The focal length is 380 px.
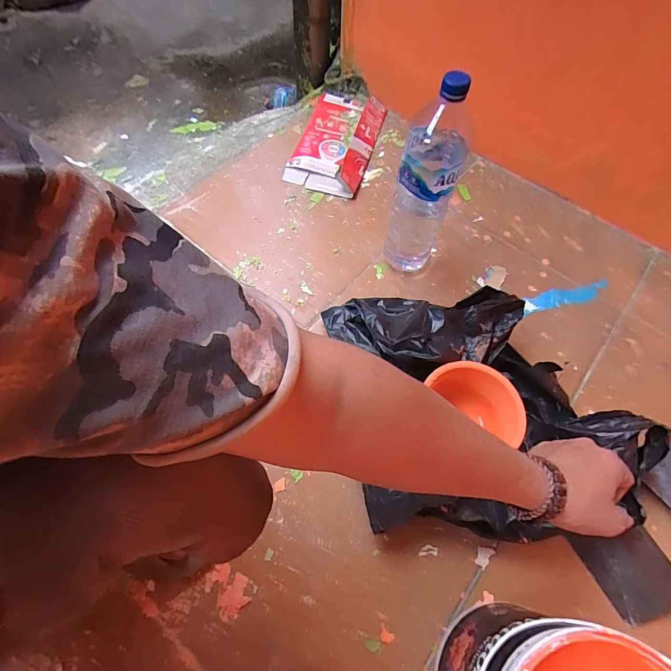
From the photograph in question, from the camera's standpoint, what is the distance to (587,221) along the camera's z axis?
0.800 metres

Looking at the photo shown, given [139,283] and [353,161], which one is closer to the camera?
[139,283]

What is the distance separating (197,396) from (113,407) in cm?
2.9

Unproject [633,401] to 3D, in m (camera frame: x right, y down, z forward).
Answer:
(0.474, 0.106, 0.597)

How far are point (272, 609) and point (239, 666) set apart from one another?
0.205 feet

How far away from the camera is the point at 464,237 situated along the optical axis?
0.750 meters

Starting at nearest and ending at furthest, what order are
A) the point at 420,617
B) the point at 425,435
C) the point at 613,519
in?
the point at 425,435, the point at 613,519, the point at 420,617

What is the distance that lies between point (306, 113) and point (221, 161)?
0.812ft

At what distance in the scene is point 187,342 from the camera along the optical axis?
0.148 m

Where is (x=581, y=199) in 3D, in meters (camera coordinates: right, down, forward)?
(0.559, -0.309, 0.852)

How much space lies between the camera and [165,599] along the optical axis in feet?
1.483

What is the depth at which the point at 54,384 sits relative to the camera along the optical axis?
0.131 metres

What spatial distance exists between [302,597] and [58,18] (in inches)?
101.90

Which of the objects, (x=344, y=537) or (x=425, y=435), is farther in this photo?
(x=344, y=537)

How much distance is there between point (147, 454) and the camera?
157 millimetres

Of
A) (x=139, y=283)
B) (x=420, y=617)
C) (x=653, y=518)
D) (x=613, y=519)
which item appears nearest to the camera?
(x=139, y=283)

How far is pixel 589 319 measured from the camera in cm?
67.3

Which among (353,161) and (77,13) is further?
(77,13)

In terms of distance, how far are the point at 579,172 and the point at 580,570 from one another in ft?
2.566

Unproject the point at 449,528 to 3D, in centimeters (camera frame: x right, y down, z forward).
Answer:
(15.2, 25.5, 49.7)

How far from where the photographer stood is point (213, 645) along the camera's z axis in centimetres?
43.3

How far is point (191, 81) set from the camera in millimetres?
1435

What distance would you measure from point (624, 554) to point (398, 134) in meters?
0.892
